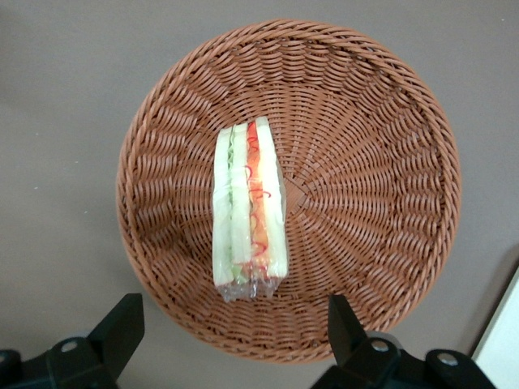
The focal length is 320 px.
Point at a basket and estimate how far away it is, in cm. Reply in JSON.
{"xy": [373, 194], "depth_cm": 30.6}
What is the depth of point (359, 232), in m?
0.310
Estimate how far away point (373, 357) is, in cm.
9.8
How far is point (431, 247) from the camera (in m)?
0.274
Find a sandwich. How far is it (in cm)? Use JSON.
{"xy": [247, 211], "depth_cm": 21.7}
